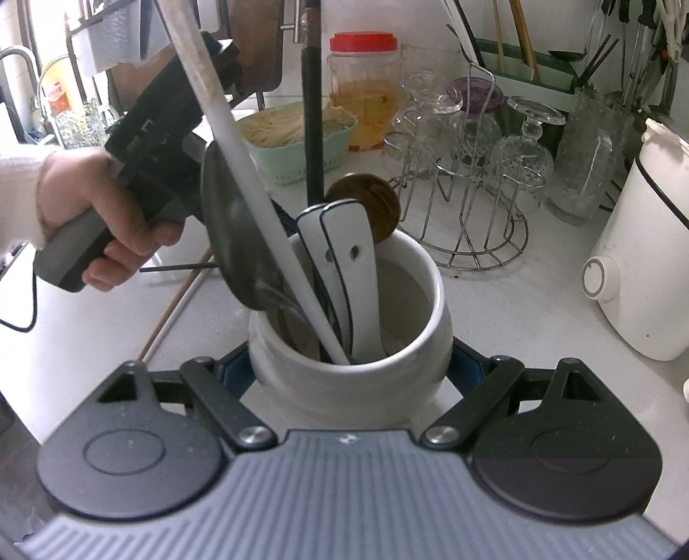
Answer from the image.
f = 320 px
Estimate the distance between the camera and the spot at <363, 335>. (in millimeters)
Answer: Maybe 108 millimetres.
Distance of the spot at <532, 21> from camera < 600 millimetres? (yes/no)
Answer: yes
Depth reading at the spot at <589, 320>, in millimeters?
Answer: I'd say 234 millimetres.
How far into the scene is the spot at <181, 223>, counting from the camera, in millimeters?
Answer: Roughly 196 millimetres from the viewpoint.
